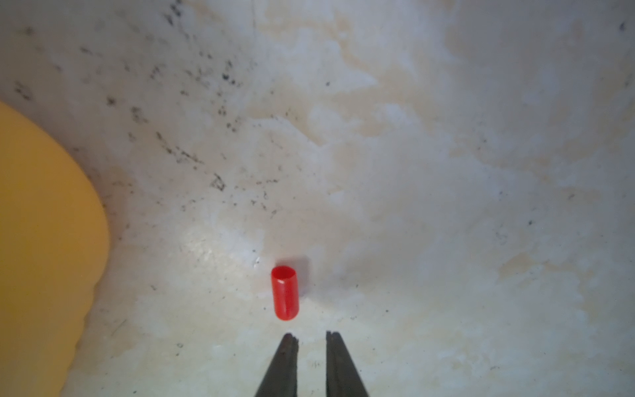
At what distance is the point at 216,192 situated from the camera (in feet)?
0.290

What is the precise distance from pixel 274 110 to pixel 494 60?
0.277ft

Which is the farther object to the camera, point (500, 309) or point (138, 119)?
point (500, 309)

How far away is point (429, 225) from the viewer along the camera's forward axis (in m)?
0.108

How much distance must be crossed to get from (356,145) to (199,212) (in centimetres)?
6.8

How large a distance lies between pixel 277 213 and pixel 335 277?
44mm

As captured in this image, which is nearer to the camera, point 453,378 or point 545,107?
point 545,107

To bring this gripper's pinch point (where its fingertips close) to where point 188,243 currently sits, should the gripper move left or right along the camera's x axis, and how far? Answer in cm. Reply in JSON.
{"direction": "left", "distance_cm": 5.4}

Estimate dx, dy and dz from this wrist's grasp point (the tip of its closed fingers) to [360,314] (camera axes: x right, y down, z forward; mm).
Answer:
(25, 4, 28)

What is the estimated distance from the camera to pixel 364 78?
8.0 centimetres

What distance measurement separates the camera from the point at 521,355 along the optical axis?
0.524ft

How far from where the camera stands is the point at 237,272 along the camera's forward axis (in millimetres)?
103

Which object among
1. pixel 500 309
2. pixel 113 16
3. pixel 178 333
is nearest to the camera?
pixel 113 16

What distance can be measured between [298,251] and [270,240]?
0.046 ft

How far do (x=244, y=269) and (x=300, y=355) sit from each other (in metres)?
0.064

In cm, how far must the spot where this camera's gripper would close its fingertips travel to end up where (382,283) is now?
4.4

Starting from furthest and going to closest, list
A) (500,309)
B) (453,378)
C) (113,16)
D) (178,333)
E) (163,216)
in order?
(453,378), (500,309), (178,333), (163,216), (113,16)

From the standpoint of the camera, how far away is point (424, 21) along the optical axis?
0.076 m

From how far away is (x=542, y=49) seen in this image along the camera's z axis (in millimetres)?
84

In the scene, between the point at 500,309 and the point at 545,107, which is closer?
the point at 545,107

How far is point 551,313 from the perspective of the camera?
14.6cm

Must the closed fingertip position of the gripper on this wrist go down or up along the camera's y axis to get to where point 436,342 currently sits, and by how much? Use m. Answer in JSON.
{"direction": "down", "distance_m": 0.030}

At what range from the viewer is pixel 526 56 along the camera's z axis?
84 mm

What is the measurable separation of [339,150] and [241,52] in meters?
0.046

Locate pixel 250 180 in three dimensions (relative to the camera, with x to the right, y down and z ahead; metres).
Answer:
(-0.025, -0.010, 0.088)

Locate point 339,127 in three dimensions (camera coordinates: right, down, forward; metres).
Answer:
(0.010, -0.029, 0.085)

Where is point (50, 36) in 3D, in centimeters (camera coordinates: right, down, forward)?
(-7.7, -4.7, 6.5)
